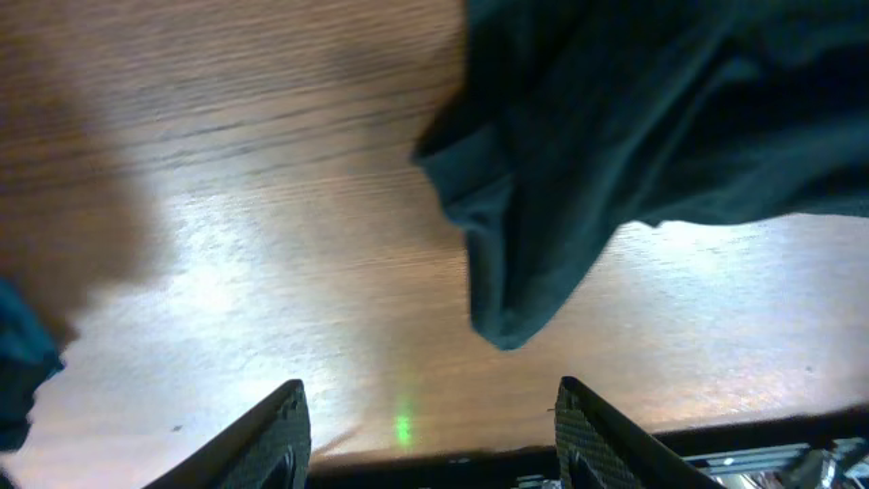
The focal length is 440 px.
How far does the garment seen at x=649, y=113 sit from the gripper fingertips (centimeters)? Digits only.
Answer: 13.4
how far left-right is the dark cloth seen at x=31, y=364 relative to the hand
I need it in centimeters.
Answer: 20.0 to the left
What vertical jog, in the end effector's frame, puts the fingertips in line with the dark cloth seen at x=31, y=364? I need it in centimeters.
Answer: 7.6 down
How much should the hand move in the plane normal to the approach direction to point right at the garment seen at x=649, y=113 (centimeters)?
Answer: 8.0 to the right, then 4.5 up
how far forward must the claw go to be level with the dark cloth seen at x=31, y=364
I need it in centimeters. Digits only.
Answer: 9.7
